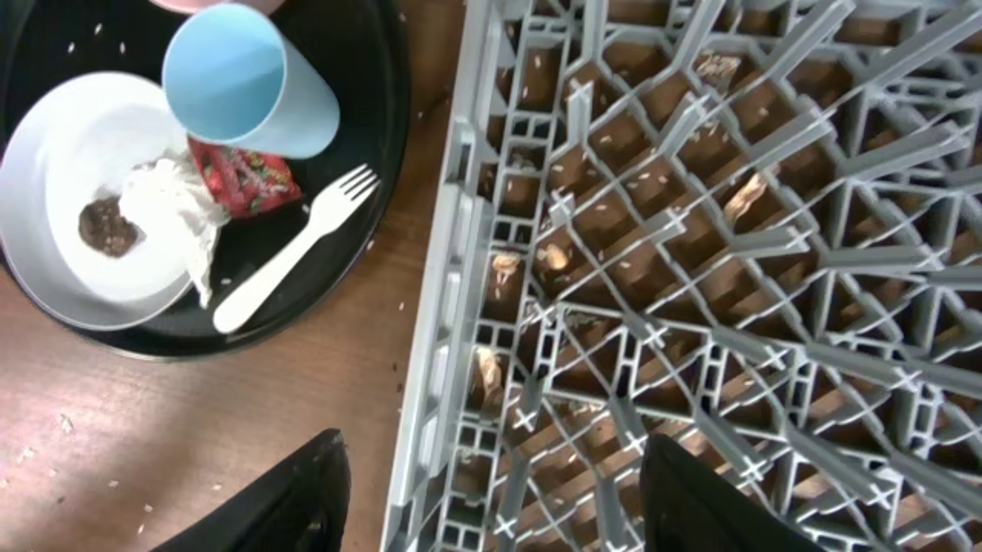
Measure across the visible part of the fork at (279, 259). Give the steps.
Actual span ≈ 16.2 cm
Edge pixels: (214, 326), (370, 169)
Span in the image = sqrt((370 - 214)^2 + (326 - 169)^2) = 221 px
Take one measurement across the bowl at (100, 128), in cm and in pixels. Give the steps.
Actual span ≈ 19.0 cm
Edge pixels: (88, 74), (98, 330)
Span in the image = sqrt((98 - 88)^2 + (330 - 74)^2) = 256 px
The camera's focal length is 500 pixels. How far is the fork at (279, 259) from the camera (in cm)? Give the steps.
Depth = focal length * actual span / span in the image = 500 * 16.2 / 221 = 36.7 cm
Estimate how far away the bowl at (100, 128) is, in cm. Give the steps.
Depth = focal length * actual span / span in the image = 500 * 19.0 / 256 = 37.1 cm
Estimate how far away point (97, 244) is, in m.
0.364
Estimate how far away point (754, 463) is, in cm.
24.8
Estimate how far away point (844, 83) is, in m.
0.295
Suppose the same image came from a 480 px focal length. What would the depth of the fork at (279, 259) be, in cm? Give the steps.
Depth = focal length * actual span / span in the image = 480 * 16.2 / 221 = 35.2 cm
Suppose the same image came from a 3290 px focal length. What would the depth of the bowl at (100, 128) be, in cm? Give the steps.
Depth = focal length * actual span / span in the image = 3290 * 19.0 / 256 = 244.2 cm
